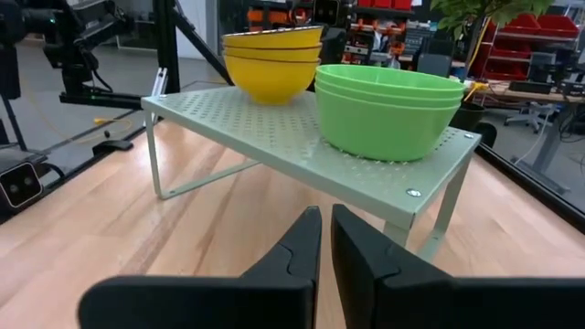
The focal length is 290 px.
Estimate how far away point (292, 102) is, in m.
0.38
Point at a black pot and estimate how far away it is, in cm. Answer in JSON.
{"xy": [468, 117], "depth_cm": 60.2}
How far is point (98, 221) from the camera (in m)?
0.34
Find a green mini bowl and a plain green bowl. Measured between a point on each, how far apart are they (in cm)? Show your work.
Green mini bowl: at (430, 103), depth ≈ 19.5 cm
Plain green bowl: at (382, 132), depth ≈ 21.3 cm
Offset across the image ≈ 3.1 cm
Depth offset = 21.3 - 19.5 = 1.8 cm
Total distance = sqrt(offset across the image^2 + depth offset^2) = sqrt(3.1^2 + 1.8^2) = 3.6 cm
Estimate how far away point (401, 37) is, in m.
2.10
